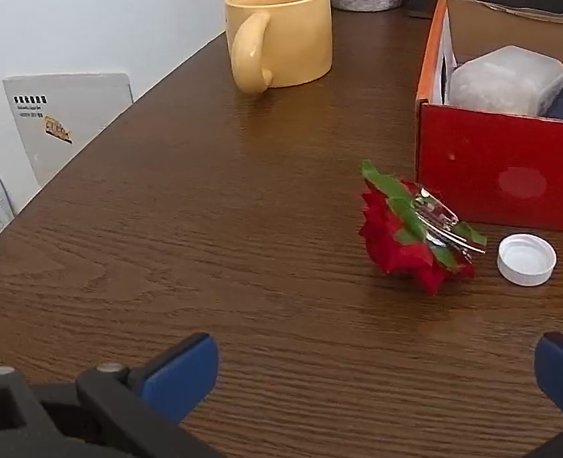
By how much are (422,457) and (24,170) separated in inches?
54.00

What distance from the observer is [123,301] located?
0.830 feet

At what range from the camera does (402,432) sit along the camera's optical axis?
7.02 inches

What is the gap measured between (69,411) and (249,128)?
31.0cm

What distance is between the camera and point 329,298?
23.7 cm

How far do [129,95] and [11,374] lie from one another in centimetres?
96.5

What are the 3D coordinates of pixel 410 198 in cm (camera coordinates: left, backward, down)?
(-5.8, -21.9, -1.4)

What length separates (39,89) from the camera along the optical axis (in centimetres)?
104.8

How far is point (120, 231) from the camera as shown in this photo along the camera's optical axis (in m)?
0.299

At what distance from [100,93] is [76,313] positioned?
2.801 ft

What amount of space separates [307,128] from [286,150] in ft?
0.112

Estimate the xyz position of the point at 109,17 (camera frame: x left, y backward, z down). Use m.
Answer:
(0.348, -0.871, -0.398)

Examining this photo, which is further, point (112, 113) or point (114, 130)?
point (112, 113)

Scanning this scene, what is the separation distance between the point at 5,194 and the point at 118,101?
26.19 inches

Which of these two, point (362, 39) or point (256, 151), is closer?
point (256, 151)

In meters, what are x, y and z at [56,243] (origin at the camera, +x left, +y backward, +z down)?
(0.145, -0.297, 0.010)

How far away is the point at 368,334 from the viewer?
21.8 cm

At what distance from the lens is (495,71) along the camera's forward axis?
1.050 feet

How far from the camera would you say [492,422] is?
0.570ft

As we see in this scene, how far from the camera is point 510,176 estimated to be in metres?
0.234

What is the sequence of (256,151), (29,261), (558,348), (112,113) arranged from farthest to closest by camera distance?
(112,113) > (256,151) > (29,261) > (558,348)

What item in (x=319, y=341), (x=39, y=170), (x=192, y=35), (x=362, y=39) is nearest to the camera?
(x=319, y=341)

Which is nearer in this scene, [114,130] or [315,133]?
[315,133]
